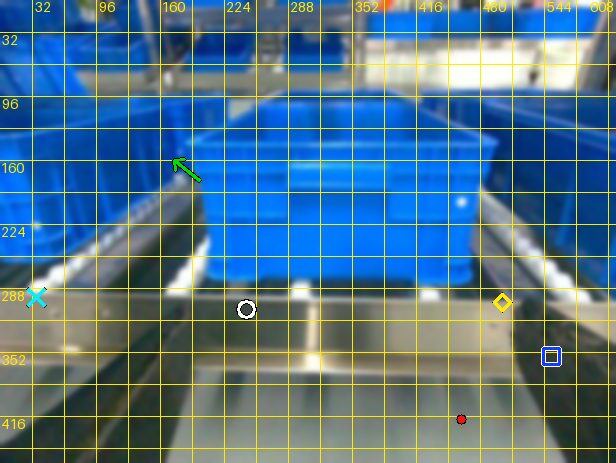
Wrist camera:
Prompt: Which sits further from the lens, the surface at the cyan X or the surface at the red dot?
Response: The surface at the red dot is the farther one.

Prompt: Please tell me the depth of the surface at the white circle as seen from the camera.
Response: I'd estimate 38.2 centimetres.

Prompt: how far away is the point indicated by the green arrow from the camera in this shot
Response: Its depth is about 86.7 centimetres.

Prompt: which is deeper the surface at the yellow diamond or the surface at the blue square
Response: The surface at the yellow diamond is further.

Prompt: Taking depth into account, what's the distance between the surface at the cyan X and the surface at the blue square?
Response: My estimate is 46.6 centimetres.

